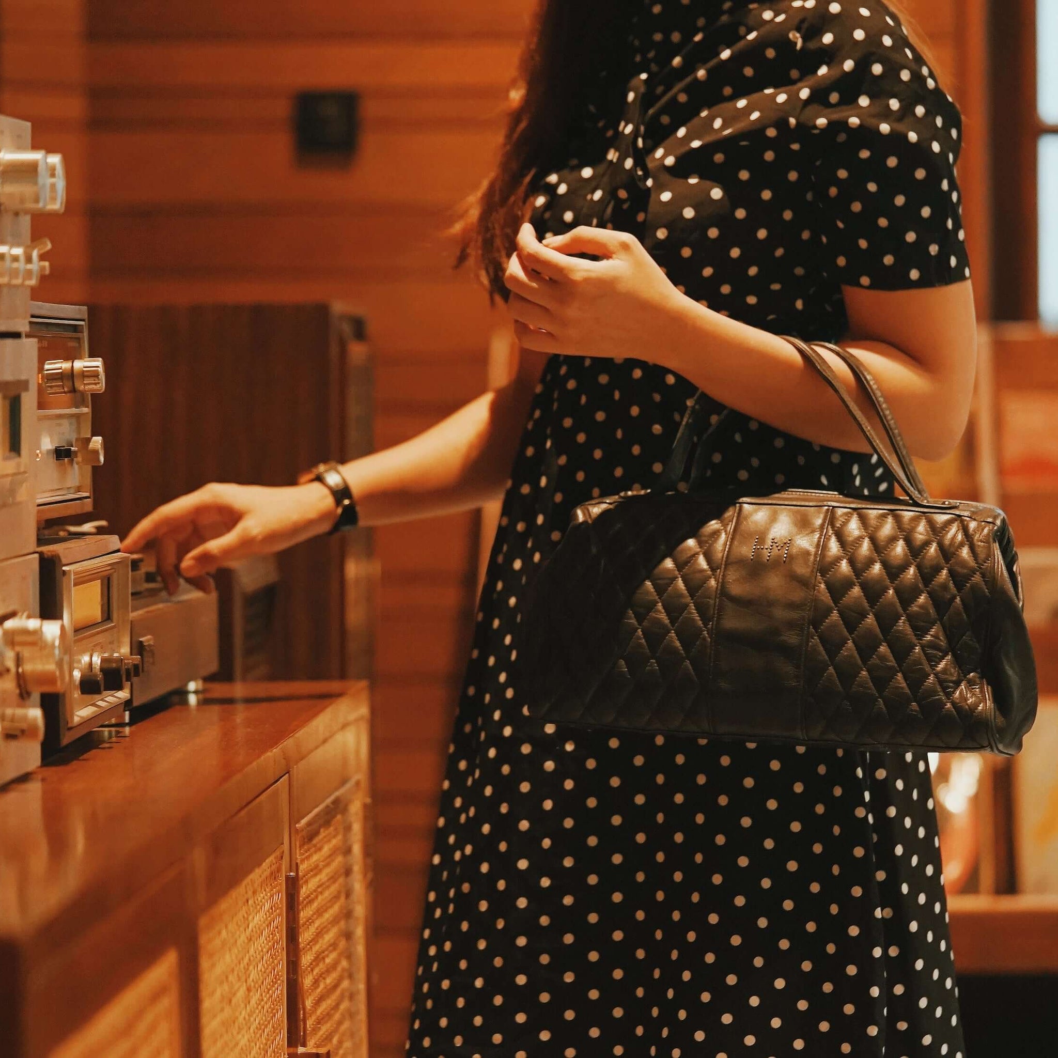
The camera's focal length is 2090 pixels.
Let's figure out how wide the black quilted leather handbag is. Give it in centimeters. Format: JSON Answer: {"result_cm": 33}
Estimate the real-world distance between the black wristwatch at <338, 492> and the black quilted leather handbag at <786, 610>. Give it in centimeters. Format: JSON Answer: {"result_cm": 47}
